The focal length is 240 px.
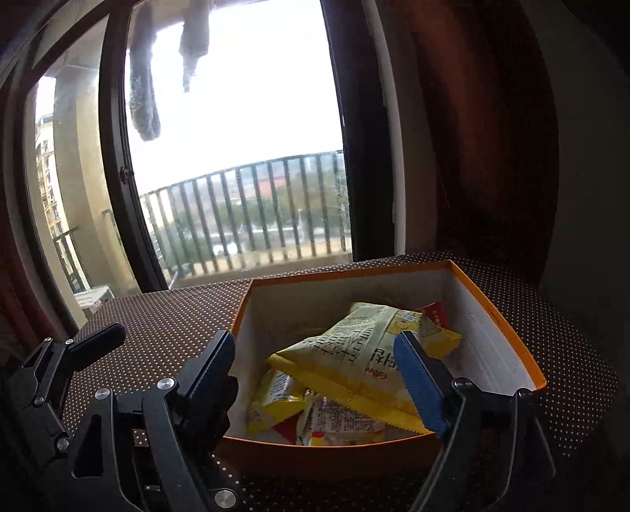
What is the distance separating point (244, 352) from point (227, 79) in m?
0.726

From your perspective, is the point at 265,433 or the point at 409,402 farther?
the point at 265,433

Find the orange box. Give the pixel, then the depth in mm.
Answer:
[507, 327], 181 mm

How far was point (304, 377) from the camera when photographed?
0.192 meters

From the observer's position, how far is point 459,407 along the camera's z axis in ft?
0.200

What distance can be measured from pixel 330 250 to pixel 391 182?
303 mm

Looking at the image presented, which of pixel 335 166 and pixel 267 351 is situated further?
pixel 335 166

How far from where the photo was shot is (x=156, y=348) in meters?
0.381

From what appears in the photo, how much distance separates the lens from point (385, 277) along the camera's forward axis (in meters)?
0.318

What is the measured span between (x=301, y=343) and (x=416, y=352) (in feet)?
0.429

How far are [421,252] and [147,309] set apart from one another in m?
0.760

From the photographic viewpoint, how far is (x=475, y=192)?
418 mm

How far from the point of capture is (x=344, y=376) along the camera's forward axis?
0.182 m

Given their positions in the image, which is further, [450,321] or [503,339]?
[450,321]

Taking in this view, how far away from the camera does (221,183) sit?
2.200ft

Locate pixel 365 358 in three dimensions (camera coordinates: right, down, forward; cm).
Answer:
(4.0, 7.0, 18.2)

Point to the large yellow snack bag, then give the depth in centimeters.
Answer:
[354,350], 18.9 centimeters

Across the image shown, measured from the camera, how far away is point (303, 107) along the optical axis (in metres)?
0.586

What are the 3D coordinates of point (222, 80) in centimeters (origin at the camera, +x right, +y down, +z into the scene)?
(-27.3, -56.0, 51.5)
